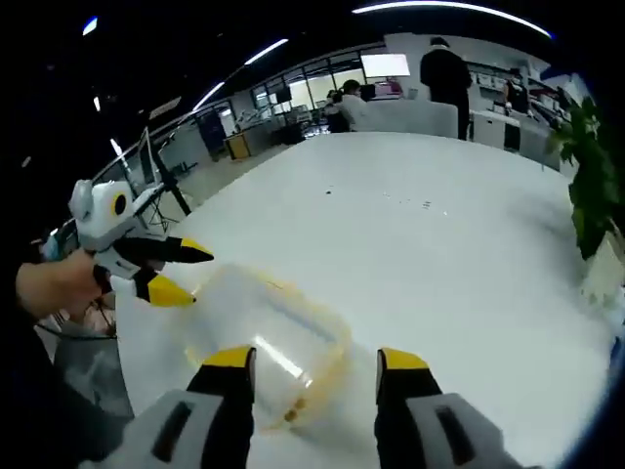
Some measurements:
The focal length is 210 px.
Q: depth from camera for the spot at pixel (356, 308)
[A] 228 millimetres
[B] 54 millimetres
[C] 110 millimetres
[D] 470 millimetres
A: A
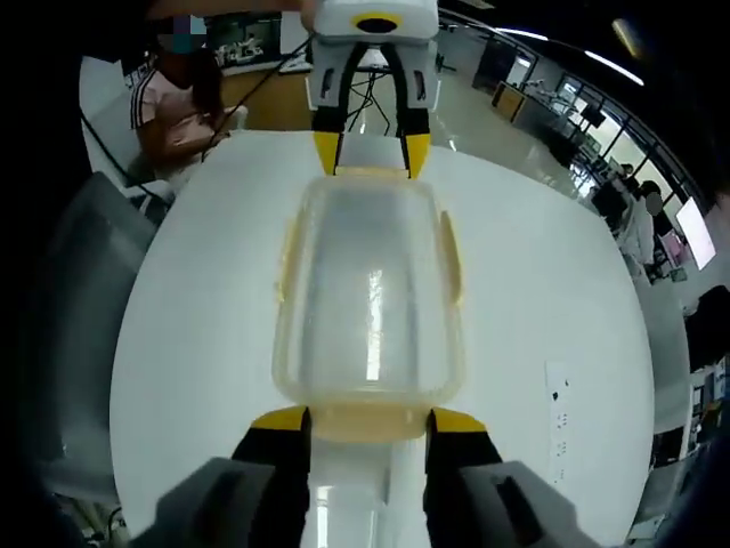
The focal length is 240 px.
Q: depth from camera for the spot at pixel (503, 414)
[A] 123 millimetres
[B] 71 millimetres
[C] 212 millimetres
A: C
